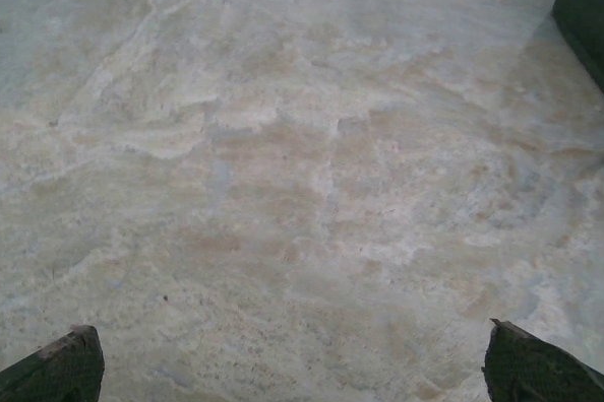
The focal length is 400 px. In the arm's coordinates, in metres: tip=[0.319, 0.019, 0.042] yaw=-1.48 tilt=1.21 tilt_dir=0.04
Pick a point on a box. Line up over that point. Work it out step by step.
Box: at (590, 10)
Where the gripper would land: (276, 398)
Gap right in the picture: about 0.247 m
Gap up in the picture: about 0.295 m
Picture right, in the arm's axes = (cos(yaw), sin(yaw)) = (cos(-1.48), sin(-1.48)) = (0.091, -0.996)
Picture up, in the arm's axes = (-sin(yaw), cos(yaw)) = (0.996, 0.091)
Move = gap right * picture right + gap up * picture up = 0.247 * (0.091, -0.996) + 0.295 * (0.996, 0.091) = (0.316, -0.219) m
New position = tip + move = (0.319, 0.019) + (0.316, -0.219) = (0.635, -0.200) m
Length of the move = sqrt(0.316^2 + (-0.219)^2) = 0.384 m
Lined up already (within 0.02 m)? 0.384 >= 0.02, so no
